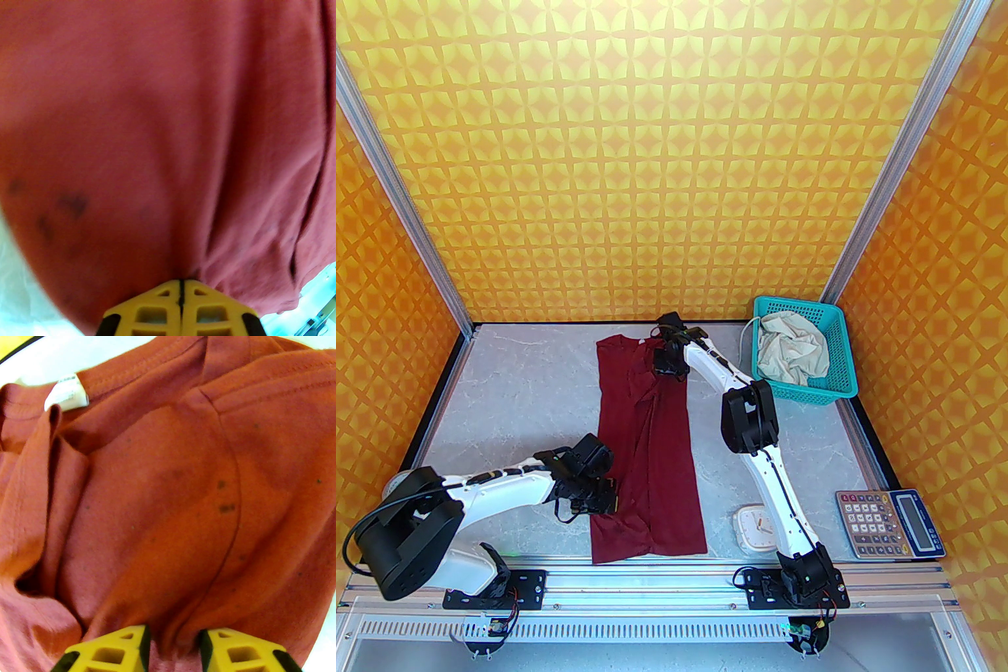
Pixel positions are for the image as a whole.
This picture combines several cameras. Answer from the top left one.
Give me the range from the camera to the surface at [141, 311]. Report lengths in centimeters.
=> The camera is 6.5cm from the surface at [141, 311].
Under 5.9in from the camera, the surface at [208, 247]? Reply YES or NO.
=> YES
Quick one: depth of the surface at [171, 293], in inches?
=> It's 2.9in away.
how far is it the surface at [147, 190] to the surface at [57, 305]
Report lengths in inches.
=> About 2.6in.
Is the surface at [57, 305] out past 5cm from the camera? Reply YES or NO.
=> YES
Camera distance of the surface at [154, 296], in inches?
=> Approximately 2.8in.
